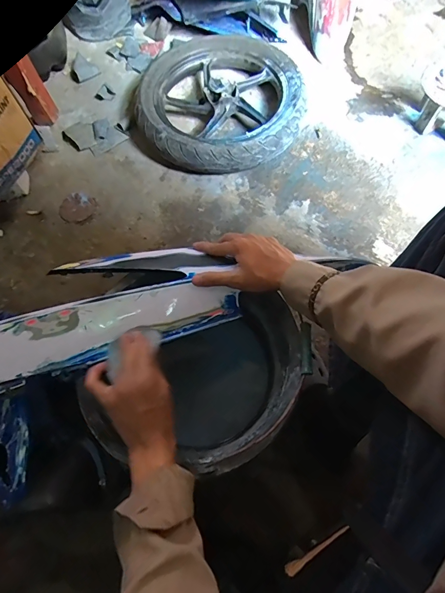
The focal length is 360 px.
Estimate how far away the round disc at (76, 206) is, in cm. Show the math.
Edges: (59, 207), (97, 207)
True size ≈ 10.2 cm
Size in pixels = 97 - 59 = 38 px
Distance from the camera = focal length · true size / size in pixels = 360 · 10.2 / 38 = 96.6 cm
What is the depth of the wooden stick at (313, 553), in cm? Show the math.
Edges: (287, 575), (346, 525)
True size ≈ 10.7 cm
Size in pixels = √((346 - 287)² + (575 - 525)²) = 77 px
Distance from the camera = focal length · true size / size in pixels = 360 · 10.7 / 77 = 50.0 cm
